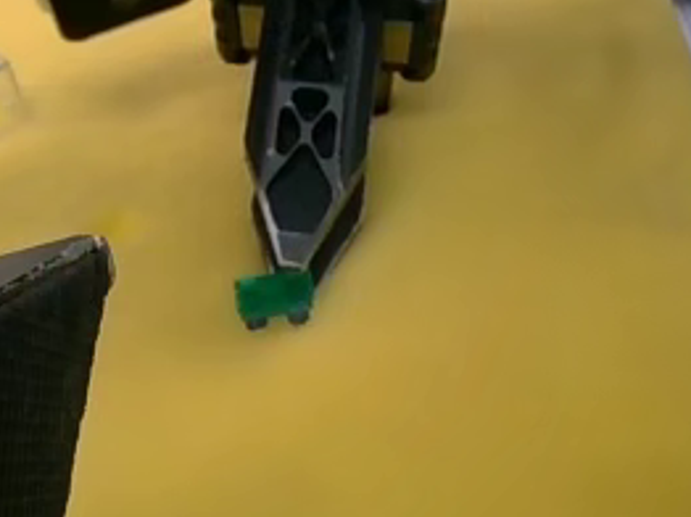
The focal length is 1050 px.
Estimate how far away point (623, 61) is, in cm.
32.2
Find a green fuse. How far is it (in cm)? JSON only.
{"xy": [265, 296], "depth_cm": 24.3}
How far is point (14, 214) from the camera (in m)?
0.300
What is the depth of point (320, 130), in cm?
26.3
